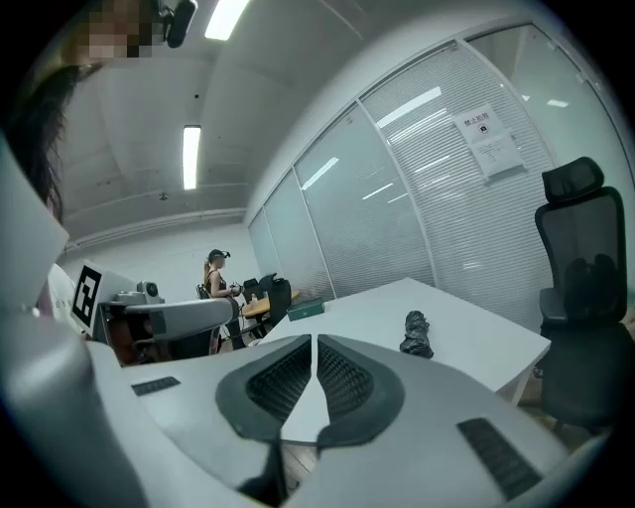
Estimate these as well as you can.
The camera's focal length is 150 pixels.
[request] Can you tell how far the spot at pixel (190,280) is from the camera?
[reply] Somewhere near 224.7 centimetres.
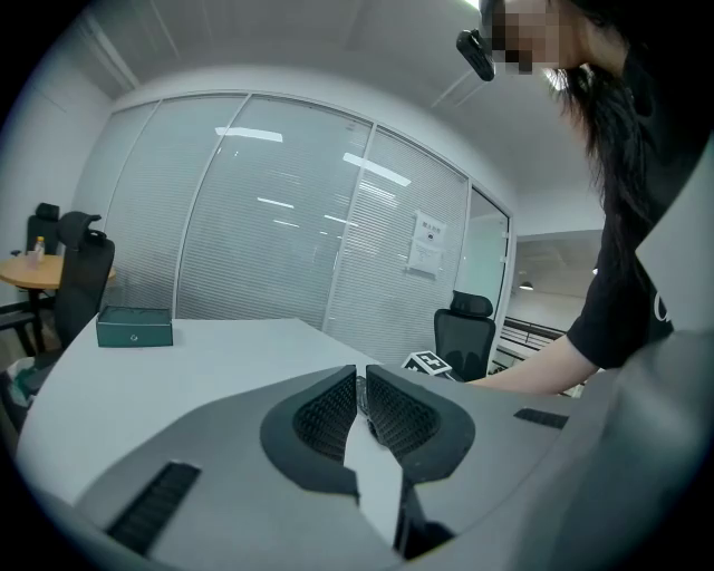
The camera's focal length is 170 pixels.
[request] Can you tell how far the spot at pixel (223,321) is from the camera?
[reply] Somewhere near 60.5 centimetres.
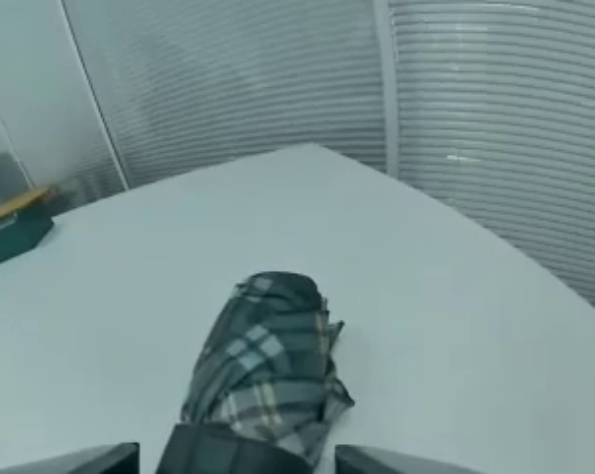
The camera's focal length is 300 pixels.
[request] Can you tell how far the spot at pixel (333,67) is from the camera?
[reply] Somewhere near 70.7 centimetres.
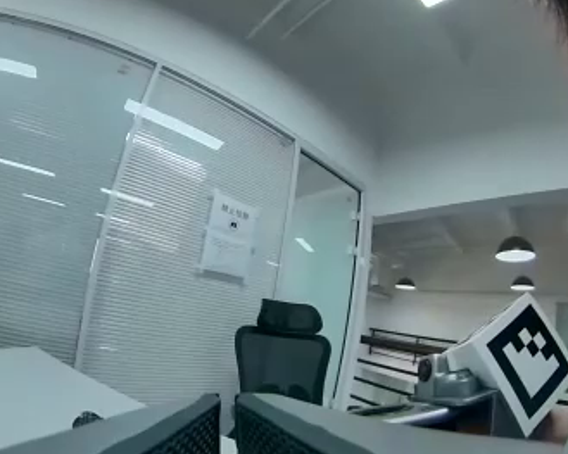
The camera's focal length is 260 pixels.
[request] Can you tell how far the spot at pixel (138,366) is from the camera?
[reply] Somewhere near 98.6 centimetres.
